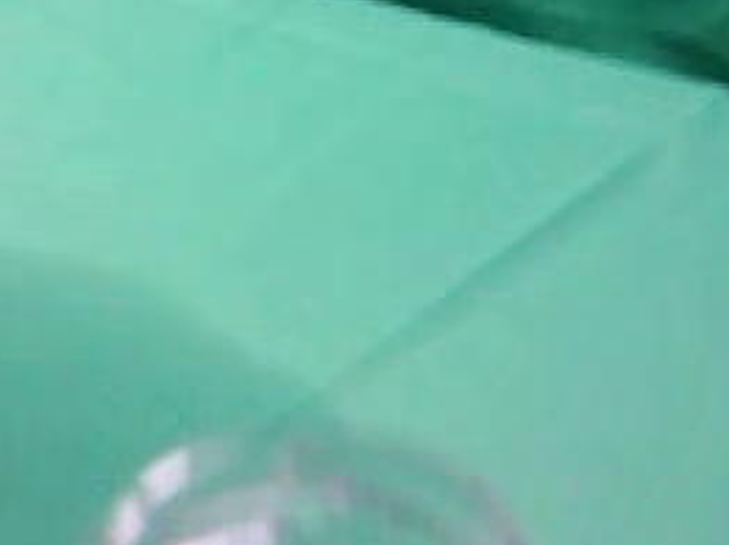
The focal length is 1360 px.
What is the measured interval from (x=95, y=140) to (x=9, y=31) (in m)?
0.17

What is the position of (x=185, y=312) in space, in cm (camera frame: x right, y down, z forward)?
(-6.3, 1.4, 47.8)

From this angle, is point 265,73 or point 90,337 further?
point 265,73

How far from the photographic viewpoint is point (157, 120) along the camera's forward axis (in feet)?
2.04

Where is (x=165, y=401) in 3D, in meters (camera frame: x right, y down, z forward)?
(-0.063, 0.041, 0.434)

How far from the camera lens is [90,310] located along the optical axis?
486mm

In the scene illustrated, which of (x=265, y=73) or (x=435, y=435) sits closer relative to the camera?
(x=435, y=435)

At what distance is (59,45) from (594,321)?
1.242ft

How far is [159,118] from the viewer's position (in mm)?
622

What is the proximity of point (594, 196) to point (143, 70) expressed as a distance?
0.854 feet

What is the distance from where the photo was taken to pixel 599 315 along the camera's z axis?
0.45 metres

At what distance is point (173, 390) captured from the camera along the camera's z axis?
437 mm

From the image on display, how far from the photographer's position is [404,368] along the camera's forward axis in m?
0.43

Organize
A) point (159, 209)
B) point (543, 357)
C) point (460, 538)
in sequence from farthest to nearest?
point (159, 209) > point (543, 357) > point (460, 538)

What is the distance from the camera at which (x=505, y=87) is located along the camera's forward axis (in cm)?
59.6

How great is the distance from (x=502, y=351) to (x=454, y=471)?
6.1 cm

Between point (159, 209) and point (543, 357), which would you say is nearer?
point (543, 357)

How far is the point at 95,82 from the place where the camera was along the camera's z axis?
0.67m

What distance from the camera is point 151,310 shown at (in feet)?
1.58

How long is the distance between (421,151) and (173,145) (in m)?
0.11

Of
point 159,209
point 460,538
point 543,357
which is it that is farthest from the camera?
point 159,209

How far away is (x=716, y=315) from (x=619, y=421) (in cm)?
6.4

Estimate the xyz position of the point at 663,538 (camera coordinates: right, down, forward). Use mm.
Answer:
(76, 68, 361)
